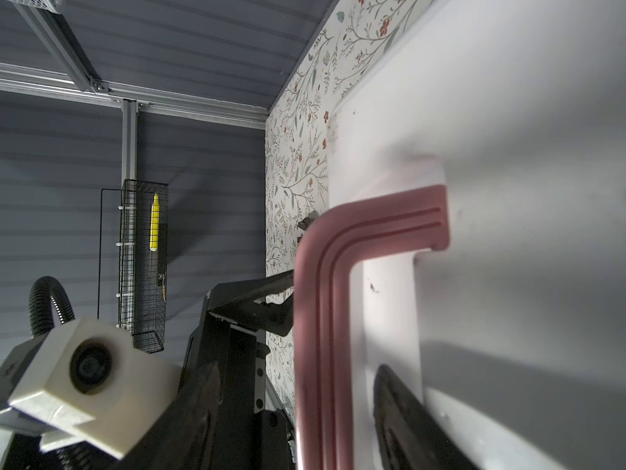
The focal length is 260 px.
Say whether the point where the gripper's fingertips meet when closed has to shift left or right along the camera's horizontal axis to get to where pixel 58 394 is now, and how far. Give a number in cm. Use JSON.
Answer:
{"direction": "left", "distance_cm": 9.0}

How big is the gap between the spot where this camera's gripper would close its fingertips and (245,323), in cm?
10.7

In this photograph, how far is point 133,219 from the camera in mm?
661

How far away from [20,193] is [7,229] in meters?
0.09

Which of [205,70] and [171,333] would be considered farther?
[171,333]

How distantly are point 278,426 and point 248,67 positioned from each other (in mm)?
663

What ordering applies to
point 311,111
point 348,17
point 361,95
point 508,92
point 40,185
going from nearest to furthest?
point 508,92
point 361,95
point 348,17
point 311,111
point 40,185

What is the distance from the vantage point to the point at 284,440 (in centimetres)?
16.7

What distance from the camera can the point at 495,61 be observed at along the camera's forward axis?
0.209 ft

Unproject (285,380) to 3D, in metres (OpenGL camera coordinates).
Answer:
(-0.065, -0.315, -0.613)

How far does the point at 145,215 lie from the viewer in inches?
26.67

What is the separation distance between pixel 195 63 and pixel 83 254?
1.714ft

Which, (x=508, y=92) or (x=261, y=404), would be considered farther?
(x=261, y=404)

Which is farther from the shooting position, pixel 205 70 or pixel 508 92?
pixel 205 70

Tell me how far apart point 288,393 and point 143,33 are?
758 millimetres

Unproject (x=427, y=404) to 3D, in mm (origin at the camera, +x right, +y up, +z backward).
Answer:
(35, -49, -84)

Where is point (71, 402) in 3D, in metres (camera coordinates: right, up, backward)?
(-0.095, -0.062, -0.099)

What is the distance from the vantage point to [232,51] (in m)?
0.55

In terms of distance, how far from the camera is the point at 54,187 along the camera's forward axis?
60.5 centimetres

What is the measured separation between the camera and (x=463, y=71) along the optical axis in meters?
0.07

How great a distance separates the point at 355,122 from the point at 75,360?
0.15m

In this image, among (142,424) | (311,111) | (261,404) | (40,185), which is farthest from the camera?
(40,185)

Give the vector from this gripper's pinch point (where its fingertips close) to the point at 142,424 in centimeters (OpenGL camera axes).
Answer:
(-7.9, -4.1, -3.4)

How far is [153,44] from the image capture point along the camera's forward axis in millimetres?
511

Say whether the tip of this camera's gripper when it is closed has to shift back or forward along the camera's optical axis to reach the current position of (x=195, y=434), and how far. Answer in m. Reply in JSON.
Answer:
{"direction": "back", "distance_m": 0.021}

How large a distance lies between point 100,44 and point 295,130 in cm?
42.7

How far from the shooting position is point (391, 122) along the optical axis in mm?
92
